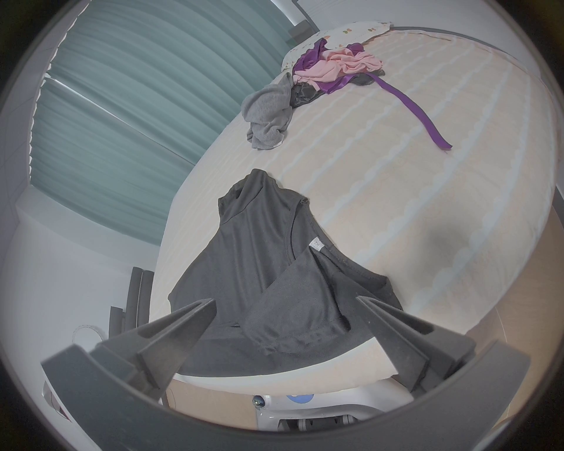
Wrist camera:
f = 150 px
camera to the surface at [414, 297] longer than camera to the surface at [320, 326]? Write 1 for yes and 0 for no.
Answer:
0
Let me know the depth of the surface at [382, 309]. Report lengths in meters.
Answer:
0.064m
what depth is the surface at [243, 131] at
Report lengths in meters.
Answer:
0.637m
